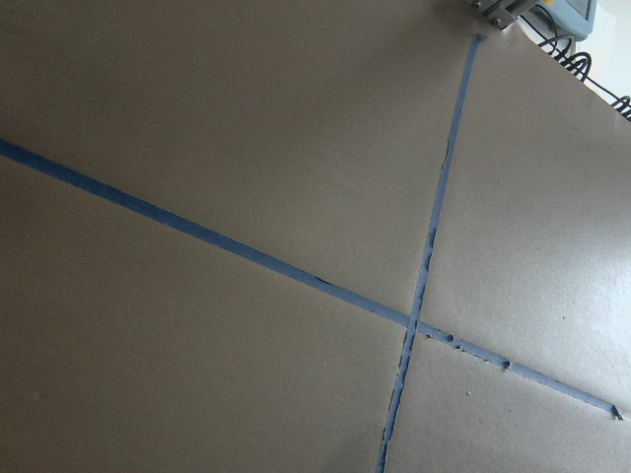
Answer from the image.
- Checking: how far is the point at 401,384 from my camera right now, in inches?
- About 16 in.
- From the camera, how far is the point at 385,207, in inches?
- Its depth is about 17 in.
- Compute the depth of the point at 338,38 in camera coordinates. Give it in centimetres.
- The point at 338,38 sits about 43 cm away.
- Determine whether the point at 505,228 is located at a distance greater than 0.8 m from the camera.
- No.
